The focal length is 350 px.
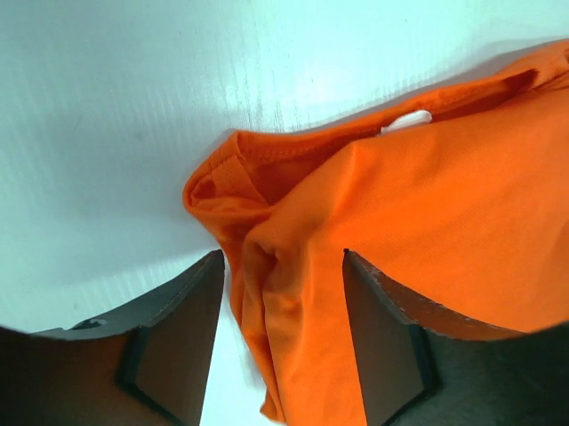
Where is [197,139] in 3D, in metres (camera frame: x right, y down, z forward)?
(-0.037, -0.033, 0.149)

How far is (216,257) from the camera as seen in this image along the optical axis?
0.134 metres

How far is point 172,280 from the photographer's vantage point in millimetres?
107

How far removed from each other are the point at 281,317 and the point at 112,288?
0.079 metres

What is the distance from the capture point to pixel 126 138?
14.1cm

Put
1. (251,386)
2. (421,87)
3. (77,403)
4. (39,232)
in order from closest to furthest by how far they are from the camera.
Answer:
(77,403) → (39,232) → (421,87) → (251,386)

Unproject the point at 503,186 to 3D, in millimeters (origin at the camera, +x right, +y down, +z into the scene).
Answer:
(111, -16, 176)

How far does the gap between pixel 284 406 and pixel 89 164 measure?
145mm

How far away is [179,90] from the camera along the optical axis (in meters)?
0.140

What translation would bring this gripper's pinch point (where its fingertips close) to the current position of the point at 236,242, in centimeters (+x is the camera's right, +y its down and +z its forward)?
(-2.0, -0.6, 0.5)

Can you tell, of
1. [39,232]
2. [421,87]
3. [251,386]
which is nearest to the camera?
[39,232]

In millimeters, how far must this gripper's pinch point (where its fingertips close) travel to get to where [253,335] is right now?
46

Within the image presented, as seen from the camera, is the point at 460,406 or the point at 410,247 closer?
the point at 460,406

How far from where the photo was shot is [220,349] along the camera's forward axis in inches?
7.41

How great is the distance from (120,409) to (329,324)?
0.125m

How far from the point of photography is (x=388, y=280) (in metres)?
0.108

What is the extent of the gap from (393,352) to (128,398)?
5.6 cm

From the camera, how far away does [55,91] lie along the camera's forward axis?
0.422 feet

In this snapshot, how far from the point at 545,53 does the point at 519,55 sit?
14 millimetres

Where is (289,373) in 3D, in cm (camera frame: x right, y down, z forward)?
(0.2, 7.4, 16.7)

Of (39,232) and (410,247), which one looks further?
(410,247)

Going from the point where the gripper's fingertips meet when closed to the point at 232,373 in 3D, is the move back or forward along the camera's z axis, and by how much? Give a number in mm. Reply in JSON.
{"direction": "forward", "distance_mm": 47}

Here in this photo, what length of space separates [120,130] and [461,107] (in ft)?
0.505

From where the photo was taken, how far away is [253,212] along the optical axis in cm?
14.6

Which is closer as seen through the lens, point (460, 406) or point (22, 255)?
point (460, 406)

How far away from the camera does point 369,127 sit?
0.161 meters

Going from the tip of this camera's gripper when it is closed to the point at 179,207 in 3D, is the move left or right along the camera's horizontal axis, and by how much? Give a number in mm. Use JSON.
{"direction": "left", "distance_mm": 46}
